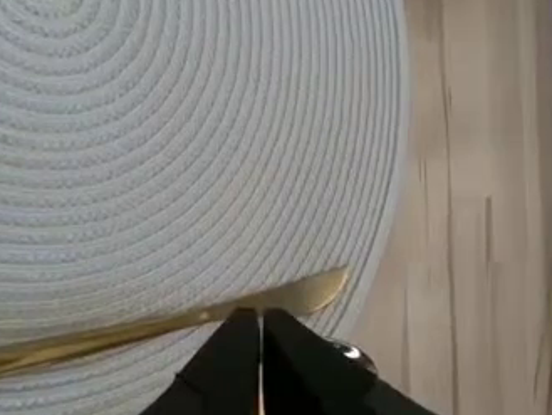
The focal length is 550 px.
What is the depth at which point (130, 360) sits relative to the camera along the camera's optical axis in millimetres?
174

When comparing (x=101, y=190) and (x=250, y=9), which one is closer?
(x=101, y=190)

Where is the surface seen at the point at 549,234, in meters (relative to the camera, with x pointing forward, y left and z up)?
(0.391, -0.183, -0.019)

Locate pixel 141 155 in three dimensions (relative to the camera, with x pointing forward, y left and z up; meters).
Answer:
(0.182, 0.046, 0.017)

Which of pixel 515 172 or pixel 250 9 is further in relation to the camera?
pixel 515 172

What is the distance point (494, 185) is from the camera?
346mm

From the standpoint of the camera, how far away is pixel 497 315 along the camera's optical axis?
34.0 cm

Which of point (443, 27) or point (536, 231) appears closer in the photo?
point (443, 27)

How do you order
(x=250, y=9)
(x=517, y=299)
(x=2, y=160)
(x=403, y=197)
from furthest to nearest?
(x=517, y=299) > (x=403, y=197) > (x=250, y=9) > (x=2, y=160)

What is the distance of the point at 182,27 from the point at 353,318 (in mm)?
145

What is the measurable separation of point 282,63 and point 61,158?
0.345ft

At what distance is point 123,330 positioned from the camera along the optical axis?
0.174 m

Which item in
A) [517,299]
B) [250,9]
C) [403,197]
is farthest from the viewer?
[517,299]

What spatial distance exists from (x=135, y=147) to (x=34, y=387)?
83mm

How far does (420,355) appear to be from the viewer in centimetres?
28.6

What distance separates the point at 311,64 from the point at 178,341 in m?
0.130

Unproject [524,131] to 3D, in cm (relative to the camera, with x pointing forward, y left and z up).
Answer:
(37.6, -15.8, 4.8)

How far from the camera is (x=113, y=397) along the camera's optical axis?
0.169 metres

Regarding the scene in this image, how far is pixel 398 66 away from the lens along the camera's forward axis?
0.286 meters

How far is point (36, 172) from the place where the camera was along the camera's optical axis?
0.518ft

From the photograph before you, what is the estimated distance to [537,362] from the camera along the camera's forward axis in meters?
0.371

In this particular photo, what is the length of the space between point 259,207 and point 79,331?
85 mm
